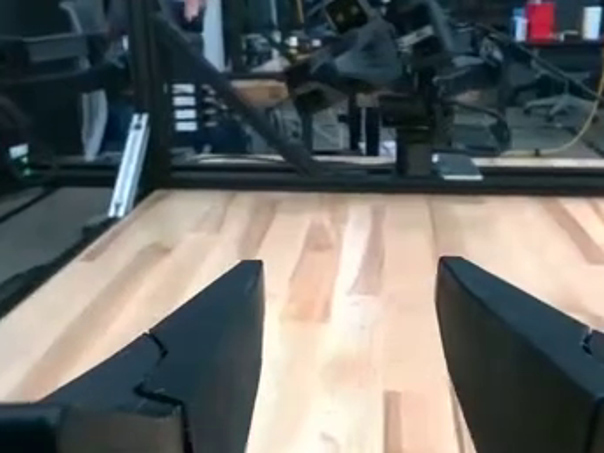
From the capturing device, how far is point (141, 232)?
2.155 ft

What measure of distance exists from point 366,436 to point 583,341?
0.301 m

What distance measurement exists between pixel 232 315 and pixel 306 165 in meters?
0.702

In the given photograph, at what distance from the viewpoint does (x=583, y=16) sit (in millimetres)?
3781

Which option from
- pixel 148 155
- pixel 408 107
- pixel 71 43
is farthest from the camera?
pixel 71 43

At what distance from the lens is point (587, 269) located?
0.540 metres

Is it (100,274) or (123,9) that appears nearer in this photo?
(100,274)

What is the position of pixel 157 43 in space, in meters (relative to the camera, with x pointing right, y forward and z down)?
(-0.189, 0.735, -0.240)

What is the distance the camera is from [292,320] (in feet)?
1.554

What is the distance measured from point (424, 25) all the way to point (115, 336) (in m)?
0.411

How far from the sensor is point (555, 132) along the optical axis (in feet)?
13.666

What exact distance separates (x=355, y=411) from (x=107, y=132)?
70.7 cm

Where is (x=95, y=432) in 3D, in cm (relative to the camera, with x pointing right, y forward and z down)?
(-1.5, 4.2, 1.5)

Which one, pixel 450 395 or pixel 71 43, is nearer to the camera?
pixel 450 395

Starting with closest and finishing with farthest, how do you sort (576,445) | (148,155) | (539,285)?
(576,445), (539,285), (148,155)

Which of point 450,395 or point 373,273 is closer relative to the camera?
point 450,395

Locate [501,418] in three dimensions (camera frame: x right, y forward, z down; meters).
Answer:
(0.028, 0.081, 0.027)

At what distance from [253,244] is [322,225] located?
9.3 centimetres

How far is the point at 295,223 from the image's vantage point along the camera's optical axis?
0.668 meters

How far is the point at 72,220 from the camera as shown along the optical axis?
82.9 centimetres

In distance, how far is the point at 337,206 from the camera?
2.371 ft

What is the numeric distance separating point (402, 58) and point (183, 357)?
0.561m

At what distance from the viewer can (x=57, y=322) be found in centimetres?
48.3
